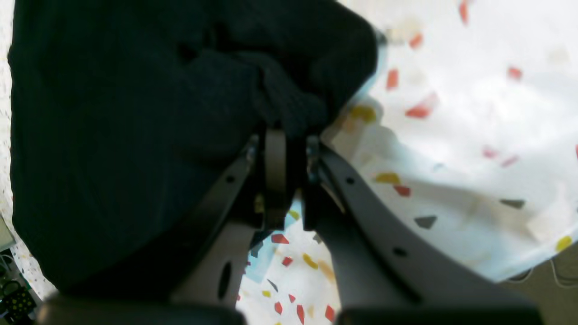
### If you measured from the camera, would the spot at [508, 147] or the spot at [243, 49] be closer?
The spot at [508, 147]

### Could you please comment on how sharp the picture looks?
Somewhat soft and blurry

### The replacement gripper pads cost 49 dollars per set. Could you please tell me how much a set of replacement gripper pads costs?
49 dollars

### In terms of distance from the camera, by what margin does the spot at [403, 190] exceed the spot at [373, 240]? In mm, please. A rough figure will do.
62 millimeters

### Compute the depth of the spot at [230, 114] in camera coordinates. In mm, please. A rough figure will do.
147 millimeters

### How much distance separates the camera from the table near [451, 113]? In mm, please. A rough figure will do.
103 millimeters

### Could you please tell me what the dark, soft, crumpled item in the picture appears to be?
A piece of dark fabric

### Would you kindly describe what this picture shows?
A black gripper reaches toward a dark, crumpled piece of cloth lying on a white surface scattered with colourful speckles.

